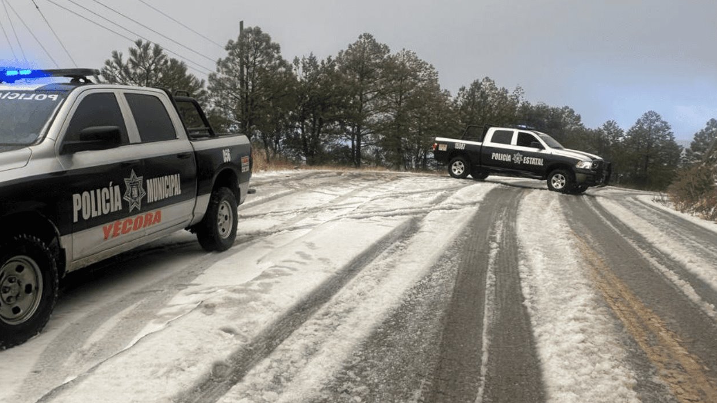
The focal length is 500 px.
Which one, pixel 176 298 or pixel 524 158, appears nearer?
pixel 176 298

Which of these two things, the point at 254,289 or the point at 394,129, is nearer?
the point at 254,289

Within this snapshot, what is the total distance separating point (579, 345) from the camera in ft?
11.3

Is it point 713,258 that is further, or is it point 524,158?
point 524,158

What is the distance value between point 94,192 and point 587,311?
13.3 feet

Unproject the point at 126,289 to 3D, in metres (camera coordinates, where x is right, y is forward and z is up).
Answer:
(-2.07, 4.45, -0.78)

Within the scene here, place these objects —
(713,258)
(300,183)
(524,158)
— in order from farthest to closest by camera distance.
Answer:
(524,158) → (300,183) → (713,258)

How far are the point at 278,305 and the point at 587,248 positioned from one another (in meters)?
4.53

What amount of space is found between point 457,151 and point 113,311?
1548cm

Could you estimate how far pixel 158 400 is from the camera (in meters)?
2.59

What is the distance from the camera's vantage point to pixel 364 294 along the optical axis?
4.39 metres

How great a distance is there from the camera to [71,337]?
3389 millimetres

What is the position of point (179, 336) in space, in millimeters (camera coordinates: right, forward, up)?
(-1195, 3319, -901)

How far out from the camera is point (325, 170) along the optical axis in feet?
67.4

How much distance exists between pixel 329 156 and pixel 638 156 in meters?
49.9

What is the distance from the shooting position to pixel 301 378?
115 inches

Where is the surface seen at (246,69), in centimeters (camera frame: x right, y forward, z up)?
(-1054, 4689, 1241)

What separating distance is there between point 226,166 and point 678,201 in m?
11.6

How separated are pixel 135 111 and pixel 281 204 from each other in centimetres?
509

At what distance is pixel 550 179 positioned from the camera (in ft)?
51.7

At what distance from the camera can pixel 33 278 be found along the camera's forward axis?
331 centimetres

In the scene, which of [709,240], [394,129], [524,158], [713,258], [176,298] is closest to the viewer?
[176,298]

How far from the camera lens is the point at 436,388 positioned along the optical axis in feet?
9.52
